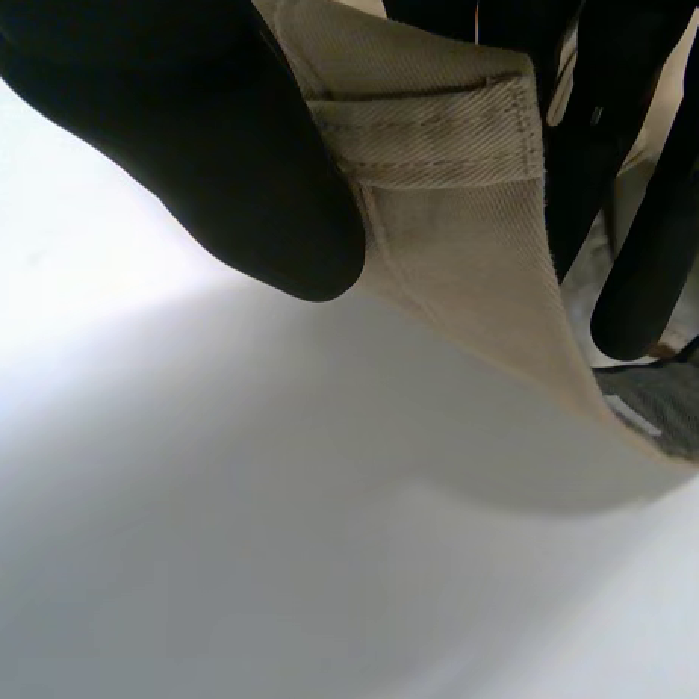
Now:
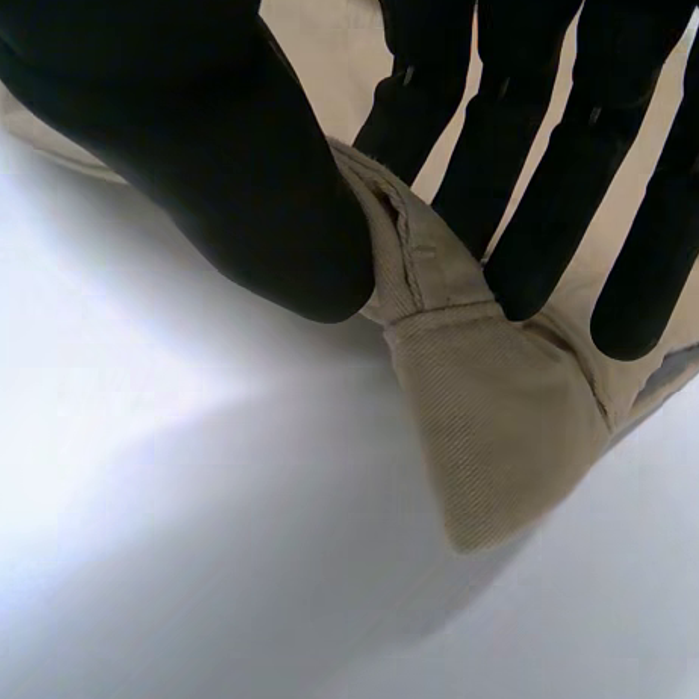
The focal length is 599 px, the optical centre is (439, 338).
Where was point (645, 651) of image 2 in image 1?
[628, 515]
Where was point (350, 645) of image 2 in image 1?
[375, 472]
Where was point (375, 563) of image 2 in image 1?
[403, 409]
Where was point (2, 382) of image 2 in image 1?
[80, 204]
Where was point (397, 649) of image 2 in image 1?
[415, 481]
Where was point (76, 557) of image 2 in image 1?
[146, 366]
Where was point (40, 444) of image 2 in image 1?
[114, 265]
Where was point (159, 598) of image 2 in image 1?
[216, 410]
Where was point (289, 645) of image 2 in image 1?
[324, 464]
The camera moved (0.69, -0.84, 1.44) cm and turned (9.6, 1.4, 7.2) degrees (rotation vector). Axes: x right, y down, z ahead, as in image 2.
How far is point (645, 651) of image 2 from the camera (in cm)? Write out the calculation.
Same point in image 1: (628, 515)
Lens distortion: small
Corrected for the turn = (628, 515) rotated by (-9.6, -1.4, -7.2) degrees = (652, 602)
Parallax in y = 602 - 651 = -49 px
Pixels from centre = 602 - 338 = 264 px
Depth = (focal length * move down - pixels from centre * move ahead) / parallax = (599 * (-0.84) - 264 * 1.44) / (-49) = (-503.16 - 380.16) / (-49) = -883.32 / (-49) = 18.0 cm
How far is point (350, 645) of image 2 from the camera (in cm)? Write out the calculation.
Same point in image 1: (375, 472)
Lens distortion: small
Corrected for the turn = (375, 472) rotated by (-9.6, -1.4, -7.2) degrees = (381, 591)
Parallax in y = 591 - 645 = -54 px
Pixels from centre = 591 - 338 = 253 px
Depth = (focal length * move down - pixels from centre * move ahead) / parallax = (599 * (-0.84) - 253 * 1.44) / (-54) = (-503.16 - 364.32) / (-54) = -867.48 / (-54) = 16.1 cm
